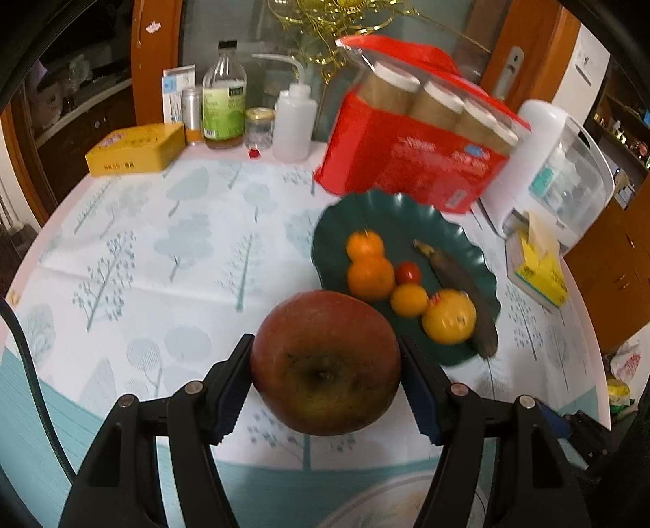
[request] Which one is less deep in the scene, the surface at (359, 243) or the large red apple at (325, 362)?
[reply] large red apple at (325, 362)
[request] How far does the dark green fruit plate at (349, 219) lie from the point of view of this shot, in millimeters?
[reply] 300
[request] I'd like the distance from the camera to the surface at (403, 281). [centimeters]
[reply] 24.9
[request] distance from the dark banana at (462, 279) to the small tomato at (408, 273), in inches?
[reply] 2.7
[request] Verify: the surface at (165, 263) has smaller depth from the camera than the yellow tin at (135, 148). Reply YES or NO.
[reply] YES
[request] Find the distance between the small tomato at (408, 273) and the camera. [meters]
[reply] 0.248
